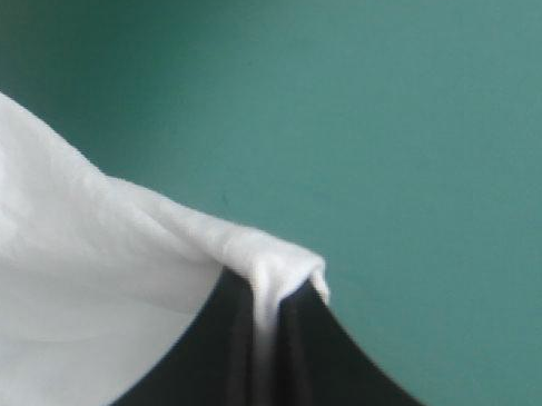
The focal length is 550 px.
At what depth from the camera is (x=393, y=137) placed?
375 millimetres

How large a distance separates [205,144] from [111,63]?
0.084 metres

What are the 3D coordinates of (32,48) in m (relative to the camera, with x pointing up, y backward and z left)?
(0.103, -0.357, 0.158)

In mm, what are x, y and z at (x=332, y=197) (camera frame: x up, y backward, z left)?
(4, -359, -40)

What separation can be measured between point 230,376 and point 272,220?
0.273 m

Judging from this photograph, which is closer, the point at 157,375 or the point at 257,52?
the point at 157,375

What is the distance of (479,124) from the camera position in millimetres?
385

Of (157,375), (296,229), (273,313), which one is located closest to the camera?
(157,375)

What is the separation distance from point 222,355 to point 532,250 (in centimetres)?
33.4

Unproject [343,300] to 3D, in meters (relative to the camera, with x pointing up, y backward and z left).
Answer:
(-0.060, -0.344, -0.044)

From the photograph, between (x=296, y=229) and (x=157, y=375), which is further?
(x=296, y=229)

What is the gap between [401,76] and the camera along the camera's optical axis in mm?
386

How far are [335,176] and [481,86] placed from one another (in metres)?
0.129

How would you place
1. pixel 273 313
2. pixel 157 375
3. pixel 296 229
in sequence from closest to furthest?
pixel 157 375, pixel 273 313, pixel 296 229

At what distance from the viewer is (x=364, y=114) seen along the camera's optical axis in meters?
0.376

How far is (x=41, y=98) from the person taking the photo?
1.147 ft

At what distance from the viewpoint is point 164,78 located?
36.4 cm

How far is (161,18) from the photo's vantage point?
14.75 inches

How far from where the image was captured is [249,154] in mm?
359

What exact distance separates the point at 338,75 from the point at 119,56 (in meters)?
0.151

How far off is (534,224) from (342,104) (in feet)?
0.489

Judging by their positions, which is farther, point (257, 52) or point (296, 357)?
point (257, 52)

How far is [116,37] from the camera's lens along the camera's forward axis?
36.7 centimetres
